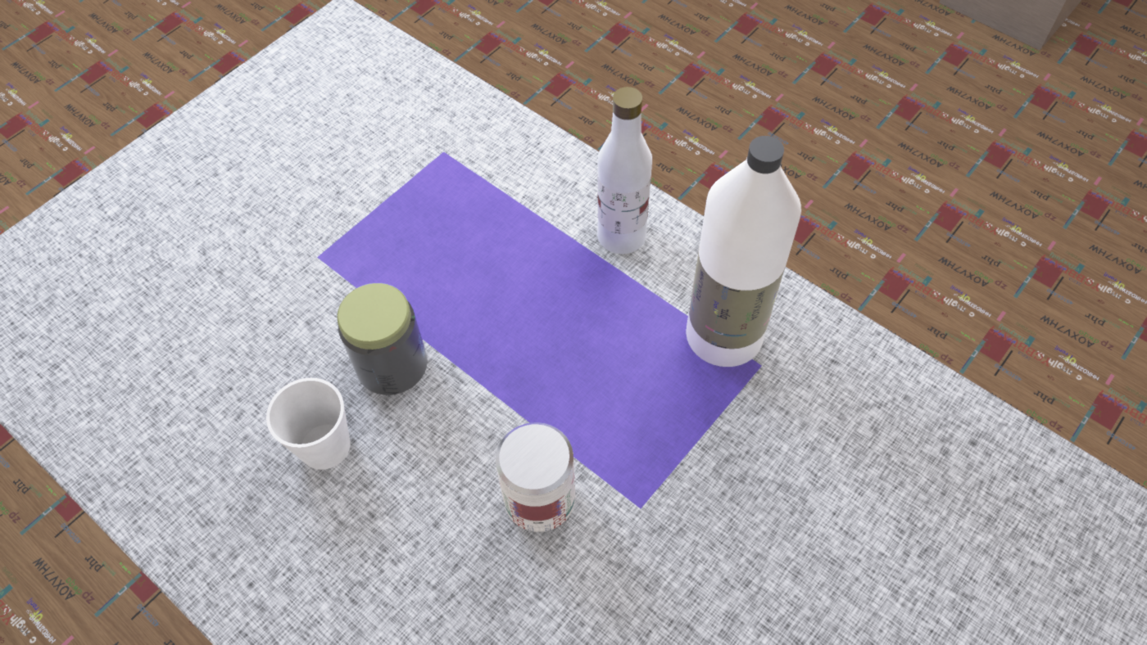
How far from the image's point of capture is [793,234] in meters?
0.89

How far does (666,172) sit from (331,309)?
1257 mm

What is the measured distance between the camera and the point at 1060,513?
0.97m

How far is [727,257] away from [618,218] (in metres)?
0.22

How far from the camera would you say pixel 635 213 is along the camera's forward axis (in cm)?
108.9

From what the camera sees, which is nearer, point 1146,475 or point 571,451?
point 571,451

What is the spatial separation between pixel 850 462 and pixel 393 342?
19.46 inches

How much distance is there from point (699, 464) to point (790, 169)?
53.68 inches

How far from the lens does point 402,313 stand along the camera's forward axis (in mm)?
977

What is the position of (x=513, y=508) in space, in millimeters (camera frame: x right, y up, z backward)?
(-59, -183, -933)

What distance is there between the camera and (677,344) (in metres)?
1.08

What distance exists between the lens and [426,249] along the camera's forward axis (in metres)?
1.16

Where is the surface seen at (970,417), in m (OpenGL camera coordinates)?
(0.429, -0.103, -1.030)

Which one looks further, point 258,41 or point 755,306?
point 258,41

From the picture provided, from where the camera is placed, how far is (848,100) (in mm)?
2330

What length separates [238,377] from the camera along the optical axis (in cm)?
107.2

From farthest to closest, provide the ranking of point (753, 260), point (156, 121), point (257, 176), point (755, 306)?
point (156, 121), point (257, 176), point (755, 306), point (753, 260)

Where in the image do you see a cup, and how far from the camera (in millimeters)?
[310,421], 1023 millimeters
